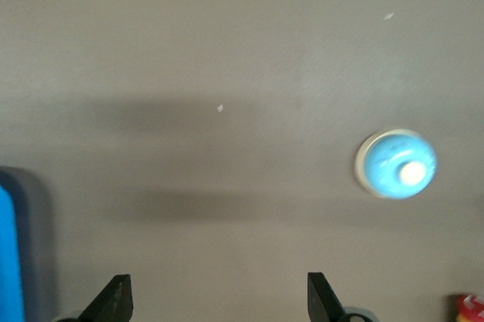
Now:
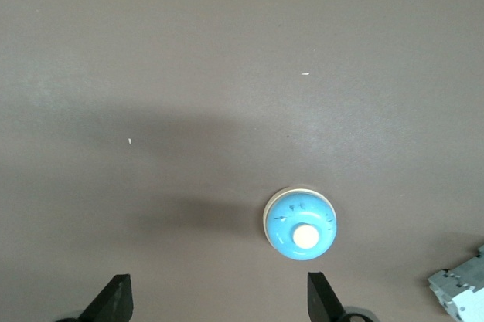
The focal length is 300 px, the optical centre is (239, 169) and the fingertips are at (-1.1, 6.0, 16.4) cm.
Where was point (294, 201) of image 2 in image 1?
[391, 143]
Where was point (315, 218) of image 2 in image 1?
[419, 154]
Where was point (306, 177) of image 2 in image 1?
[394, 119]
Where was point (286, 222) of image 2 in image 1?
[389, 163]
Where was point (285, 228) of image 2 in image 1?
[390, 169]
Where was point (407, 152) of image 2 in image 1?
out of view
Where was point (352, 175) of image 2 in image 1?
[439, 110]
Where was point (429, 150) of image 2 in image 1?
out of view
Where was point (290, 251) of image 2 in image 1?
[396, 189]
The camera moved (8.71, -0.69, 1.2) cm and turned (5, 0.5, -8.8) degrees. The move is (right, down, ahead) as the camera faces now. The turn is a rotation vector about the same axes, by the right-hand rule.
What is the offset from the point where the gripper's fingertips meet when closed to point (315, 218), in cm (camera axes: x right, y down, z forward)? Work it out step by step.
Match in image 1: (419, 154)
Lens distortion: small
With the camera's turn undone = (419, 154) rotated by (-5, -0.5, 8.8) degrees = (414, 208)
Disparity in x = 414 - 315 = 99 px
Pixels from centre = 414 - 239 = 175 px
Depth = (focal length * move right - pixels from centre * move ahead) / disparity = (300 * 8.71 - 175 * 1.2) / 99 = (2613 - 210) / 99 = 2403 / 99 = 24.3 cm
Right of the camera = (x - centre x) * depth / focal length = (315 - 239) * 24.3 / 300 = 6.2 cm
Down from the camera = (y - centre y) * depth / focal length = (218 - 169) * 24.3 / 300 = 4.0 cm
Offset = (right, down, depth) - fingertips = (6.2, 4.0, 24.3) - (-1.1, 6.0, 16.4) = (7.3, -2.0, 7.9) cm
Between the fingers? no
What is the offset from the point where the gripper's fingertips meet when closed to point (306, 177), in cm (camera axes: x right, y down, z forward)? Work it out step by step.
Match in image 1: (394, 119)
Lens distortion: small
With the camera's turn undone = (394, 119) rotated by (-5, -0.5, 8.8) degrees = (393, 169)
Disparity in x = 393 - 306 = 87 px
Pixels from centre = 393 - 239 = 154 px
Depth = (focal length * move right - pixels from centre * move ahead) / disparity = (300 * 8.71 - 154 * 1.2) / 87 = (2613 - 184.8) / 87 = 2428.2 / 87 = 27.9 cm
Right of the camera = (x - centre x) * depth / focal length = (306 - 239) * 27.9 / 300 = 6.2 cm
Down from the camera = (y - centre y) * depth / focal length = (177 - 169) * 27.9 / 300 = 0.7 cm
Offset = (right, down, depth) - fingertips = (6.2, 0.7, 27.9) - (-1.1, 6.0, 16.4) = (7.3, -5.3, 11.5) cm
Between the fingers? no
